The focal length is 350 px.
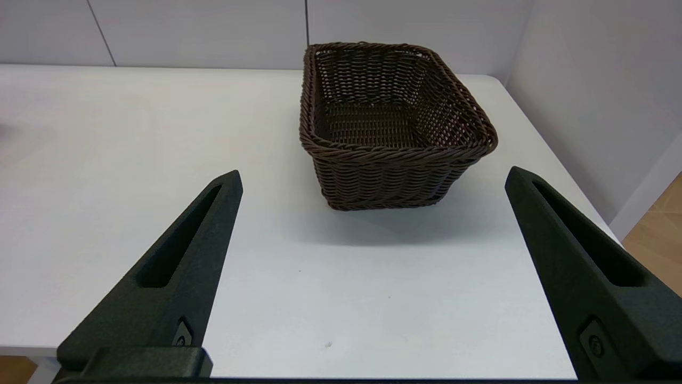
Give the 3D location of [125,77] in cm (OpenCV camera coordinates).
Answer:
(-43.2, -23.3, 68.3)

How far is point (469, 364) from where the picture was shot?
0.853ft

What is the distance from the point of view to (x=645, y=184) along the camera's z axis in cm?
37.6

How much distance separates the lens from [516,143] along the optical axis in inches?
19.76

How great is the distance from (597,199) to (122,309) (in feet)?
1.74

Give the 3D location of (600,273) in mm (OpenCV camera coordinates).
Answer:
(60, 19, 79)

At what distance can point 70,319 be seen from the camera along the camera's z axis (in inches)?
11.26

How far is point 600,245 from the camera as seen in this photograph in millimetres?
89

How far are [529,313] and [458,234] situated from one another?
10.0 centimetres

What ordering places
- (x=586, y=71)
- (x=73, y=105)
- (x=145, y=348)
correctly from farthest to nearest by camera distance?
(x=73, y=105), (x=586, y=71), (x=145, y=348)

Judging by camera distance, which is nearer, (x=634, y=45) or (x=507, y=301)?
(x=507, y=301)

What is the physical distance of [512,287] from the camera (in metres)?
0.31

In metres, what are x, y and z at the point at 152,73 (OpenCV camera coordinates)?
(-0.384, -0.244, 0.693)

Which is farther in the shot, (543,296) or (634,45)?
(634,45)

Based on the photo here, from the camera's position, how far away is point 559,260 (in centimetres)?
9.2

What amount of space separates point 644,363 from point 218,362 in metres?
0.26

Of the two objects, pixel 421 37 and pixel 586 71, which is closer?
pixel 586 71

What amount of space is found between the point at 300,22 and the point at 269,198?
41.3 centimetres

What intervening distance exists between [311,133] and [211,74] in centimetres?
46.9

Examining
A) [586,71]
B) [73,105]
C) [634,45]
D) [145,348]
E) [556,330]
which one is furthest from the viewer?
[73,105]

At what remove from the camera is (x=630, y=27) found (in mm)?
404

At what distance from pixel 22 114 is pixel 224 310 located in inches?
21.70

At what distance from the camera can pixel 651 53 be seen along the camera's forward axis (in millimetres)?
374
